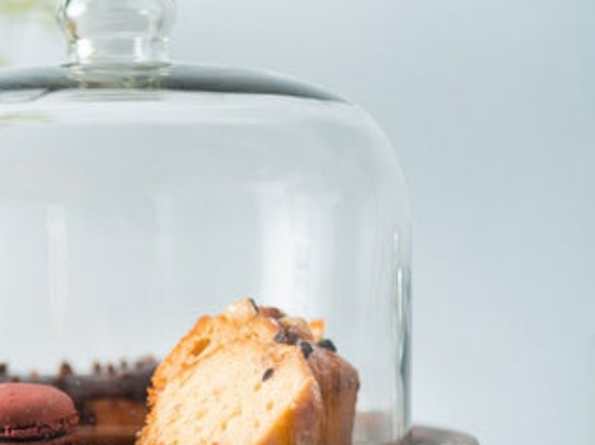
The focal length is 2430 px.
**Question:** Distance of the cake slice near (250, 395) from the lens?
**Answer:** Roughly 0.855 m.

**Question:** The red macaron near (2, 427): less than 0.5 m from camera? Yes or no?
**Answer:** No.

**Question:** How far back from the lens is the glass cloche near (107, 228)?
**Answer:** Roughly 0.920 m.

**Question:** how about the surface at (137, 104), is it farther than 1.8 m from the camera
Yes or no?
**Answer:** No.

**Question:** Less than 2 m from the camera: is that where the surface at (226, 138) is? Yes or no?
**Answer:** Yes.

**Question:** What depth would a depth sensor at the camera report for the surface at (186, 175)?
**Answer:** Roughly 0.915 m.

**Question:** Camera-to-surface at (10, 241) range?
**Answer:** Roughly 0.923 m.

